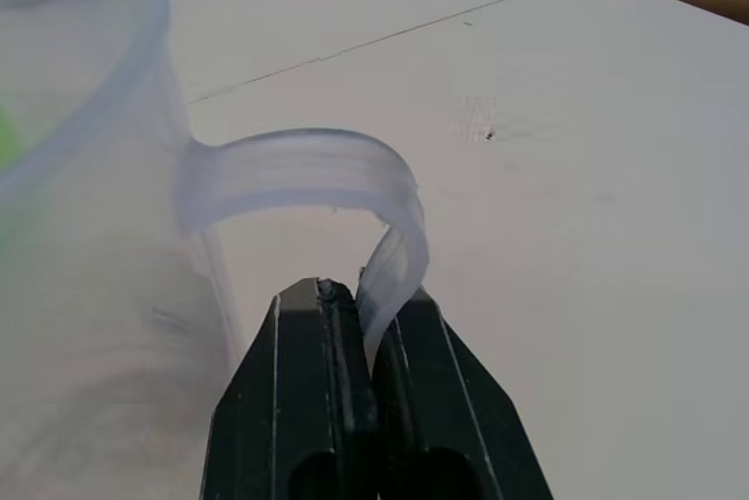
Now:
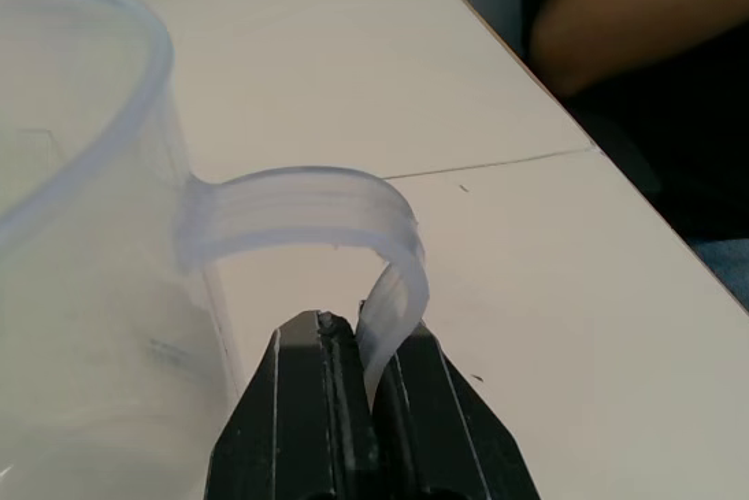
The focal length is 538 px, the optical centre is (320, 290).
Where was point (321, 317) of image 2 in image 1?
on the gripper
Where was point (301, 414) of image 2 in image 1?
on the gripper
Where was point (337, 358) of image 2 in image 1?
on the gripper
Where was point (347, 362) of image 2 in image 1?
on the gripper
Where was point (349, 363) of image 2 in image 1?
on the gripper
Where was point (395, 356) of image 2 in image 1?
on the gripper
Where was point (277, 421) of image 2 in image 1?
on the gripper
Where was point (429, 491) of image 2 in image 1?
on the gripper
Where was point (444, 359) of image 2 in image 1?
on the gripper
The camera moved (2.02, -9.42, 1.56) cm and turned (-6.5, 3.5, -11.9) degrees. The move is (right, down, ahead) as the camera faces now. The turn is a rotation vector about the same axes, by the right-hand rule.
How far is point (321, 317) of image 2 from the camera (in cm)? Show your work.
Match in image 1: it moves with the camera, so can't triangulate
Depth ≈ 8.0 cm
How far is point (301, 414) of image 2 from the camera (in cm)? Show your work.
Match in image 1: it moves with the camera, so can't triangulate
Depth ≈ 6.3 cm
